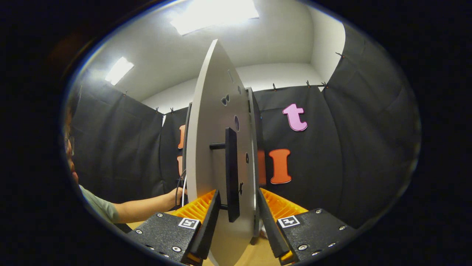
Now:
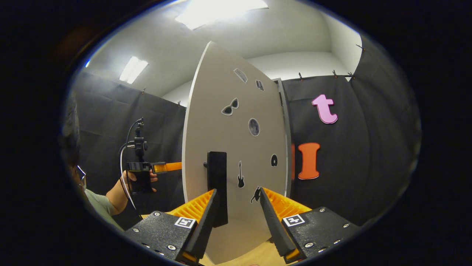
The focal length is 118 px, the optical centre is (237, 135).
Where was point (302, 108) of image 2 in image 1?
[273, 117]
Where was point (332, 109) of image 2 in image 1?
[302, 118]
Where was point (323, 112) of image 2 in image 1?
[293, 121]
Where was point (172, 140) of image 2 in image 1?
[147, 146]
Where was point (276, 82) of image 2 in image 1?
[247, 90]
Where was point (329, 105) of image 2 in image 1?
[300, 114]
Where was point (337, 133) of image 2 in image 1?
[307, 140]
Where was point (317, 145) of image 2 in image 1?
[287, 151]
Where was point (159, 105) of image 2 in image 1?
[138, 110]
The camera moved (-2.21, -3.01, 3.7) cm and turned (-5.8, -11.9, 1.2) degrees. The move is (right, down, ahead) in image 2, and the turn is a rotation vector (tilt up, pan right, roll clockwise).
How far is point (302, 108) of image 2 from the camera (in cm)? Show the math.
Same point in image 1: (273, 117)
Lens distortion: too large to triangulate
Depth ~ 69.6 cm
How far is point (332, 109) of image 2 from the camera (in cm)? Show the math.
Same point in image 1: (302, 118)
Lens distortion: too large to triangulate
Depth ~ 58.1 cm
